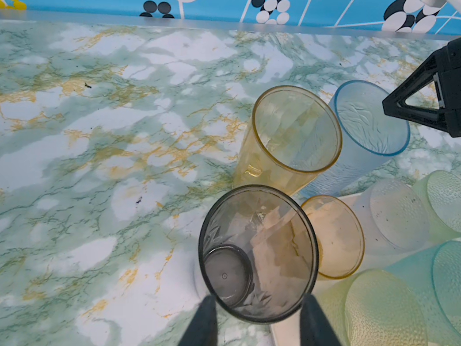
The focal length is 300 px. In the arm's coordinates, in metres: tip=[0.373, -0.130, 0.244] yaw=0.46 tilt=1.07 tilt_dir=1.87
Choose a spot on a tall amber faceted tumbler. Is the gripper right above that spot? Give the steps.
Tall amber faceted tumbler: pixel (296, 111)
Going straight down, the gripper lands at: (184, 336)
Gap right in the picture: about 0.073 m
Gap up in the picture: about 0.169 m
Picture right, in the arm's axes = (cos(yaw), sin(yaw)) = (cos(0.46), sin(0.46)) = (0.896, 0.444)
Picture up, in the arm's axes = (-sin(yaw), cos(yaw)) = (-0.444, 0.896)
Move = gap right * picture right + gap up * picture up = 0.073 * (0.896, 0.444) + 0.169 * (-0.444, 0.896) = (-0.010, 0.184) m
Goal = tip + move = (0.373, -0.130) + (-0.010, 0.184) = (0.363, 0.054) m
Length of the move = sqrt((-0.010)^2 + 0.184^2) = 0.184 m
Lined up (within 0.02 m)? 0.184 >= 0.02, so no
